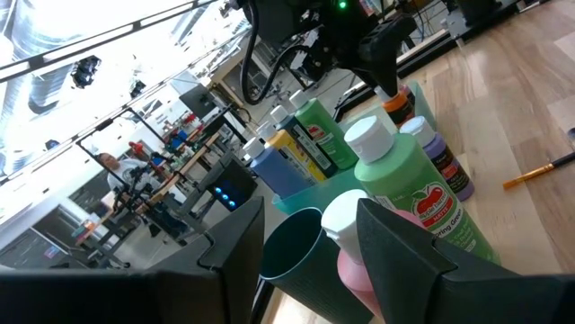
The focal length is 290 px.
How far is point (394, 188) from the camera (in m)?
0.191
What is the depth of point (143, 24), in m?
2.930
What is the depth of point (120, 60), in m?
3.811
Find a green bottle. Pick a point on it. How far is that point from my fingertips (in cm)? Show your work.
Where the fingertips would meet: pixel (316, 216), depth ≈ 11.0 cm
Green bottle: pixel (312, 115), depth ≈ 49.8 cm
Forward = object depth - fingertip depth = 49.8 - 11.0 = 38.8 cm
Right of the fingertips ≈ 2.8 cm
Down from the fingertips ≈ -10.3 cm
Straight-line distance = sqrt(forward^2 + right^2 + down^2) = sqrt(38.8^2 + 2.8^2 + (-10.3)^2) = 40.2 cm
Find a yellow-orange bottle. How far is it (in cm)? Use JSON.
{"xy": [278, 139], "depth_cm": 47.9}
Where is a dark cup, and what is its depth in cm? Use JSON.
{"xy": [304, 274], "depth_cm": 23.3}
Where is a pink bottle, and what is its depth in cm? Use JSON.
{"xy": [338, 219], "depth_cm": 13.2}
